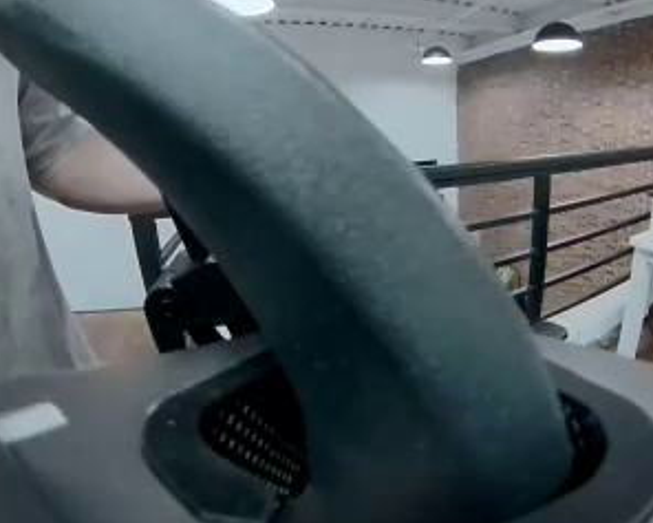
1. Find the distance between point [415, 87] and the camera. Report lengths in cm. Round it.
568 cm
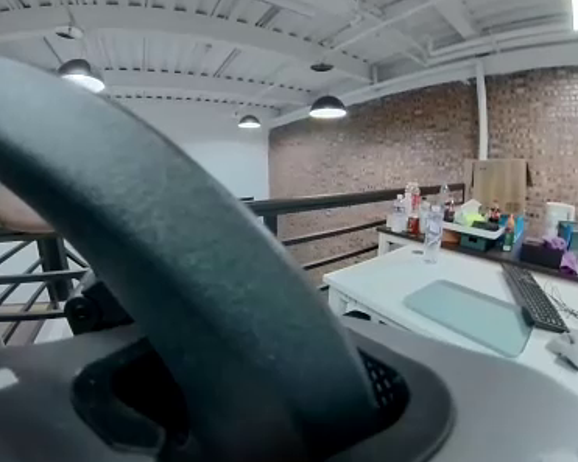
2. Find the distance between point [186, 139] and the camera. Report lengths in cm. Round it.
531 cm
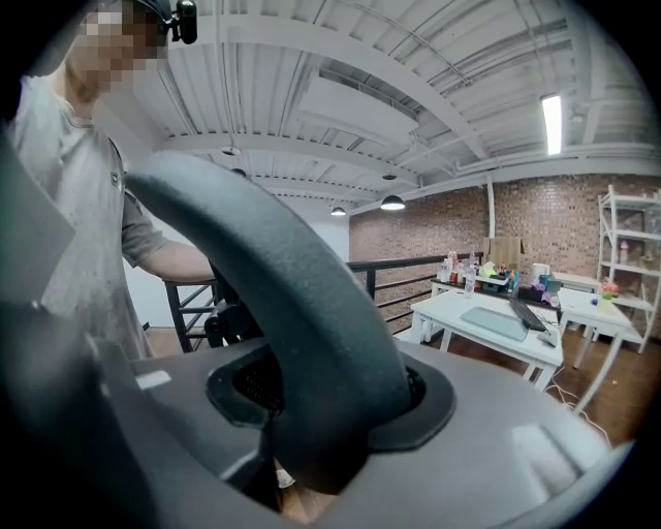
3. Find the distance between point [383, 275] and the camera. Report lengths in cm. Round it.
522 cm
